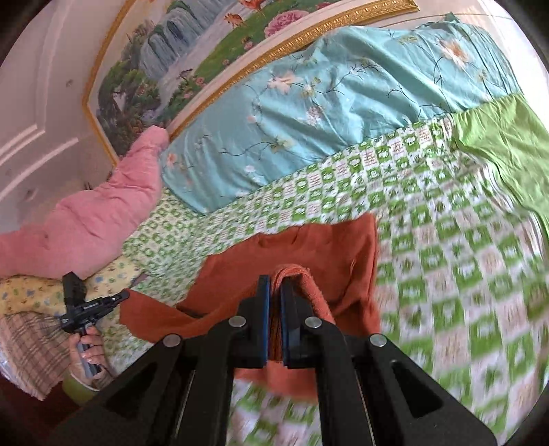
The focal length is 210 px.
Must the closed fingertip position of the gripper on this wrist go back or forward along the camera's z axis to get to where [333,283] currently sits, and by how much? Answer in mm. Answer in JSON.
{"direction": "forward", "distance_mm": 173}

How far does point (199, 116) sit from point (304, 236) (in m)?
0.60

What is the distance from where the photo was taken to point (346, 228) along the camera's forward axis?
38.5 centimetres

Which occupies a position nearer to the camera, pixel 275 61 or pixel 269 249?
pixel 269 249

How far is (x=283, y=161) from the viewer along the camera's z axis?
24.33 inches

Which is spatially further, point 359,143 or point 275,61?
point 275,61

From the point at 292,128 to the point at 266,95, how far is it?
0.13m

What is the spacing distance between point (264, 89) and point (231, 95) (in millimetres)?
128

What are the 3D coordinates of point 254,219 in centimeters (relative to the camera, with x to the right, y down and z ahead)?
(-5.3, -1.9, 63.1)

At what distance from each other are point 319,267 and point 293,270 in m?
0.25

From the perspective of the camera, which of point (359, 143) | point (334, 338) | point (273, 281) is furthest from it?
point (359, 143)

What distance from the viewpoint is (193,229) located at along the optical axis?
869 millimetres

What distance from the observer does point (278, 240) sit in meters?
0.50

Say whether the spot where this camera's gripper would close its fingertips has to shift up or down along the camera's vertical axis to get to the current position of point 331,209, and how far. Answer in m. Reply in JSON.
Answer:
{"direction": "up", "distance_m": 0.076}

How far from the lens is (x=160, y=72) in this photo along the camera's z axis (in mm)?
765

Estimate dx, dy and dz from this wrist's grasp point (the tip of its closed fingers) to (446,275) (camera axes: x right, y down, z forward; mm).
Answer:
(216, 25, 62)

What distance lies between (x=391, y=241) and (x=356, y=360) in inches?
11.65

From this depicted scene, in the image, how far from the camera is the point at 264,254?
18.59 inches

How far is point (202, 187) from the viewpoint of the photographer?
31.18 inches

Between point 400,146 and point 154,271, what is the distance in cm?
93.6

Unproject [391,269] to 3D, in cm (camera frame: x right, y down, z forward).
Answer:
(17.2, 6.2, 26.5)

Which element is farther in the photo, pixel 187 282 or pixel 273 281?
pixel 187 282

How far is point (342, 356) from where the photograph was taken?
0.189ft

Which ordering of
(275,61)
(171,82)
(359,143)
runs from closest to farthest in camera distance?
1. (359,143)
2. (275,61)
3. (171,82)

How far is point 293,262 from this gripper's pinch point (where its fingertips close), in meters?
0.28

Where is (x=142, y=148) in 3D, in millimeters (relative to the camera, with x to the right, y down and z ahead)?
(-616, -367, 813)

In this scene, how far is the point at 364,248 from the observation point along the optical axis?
31.4 cm
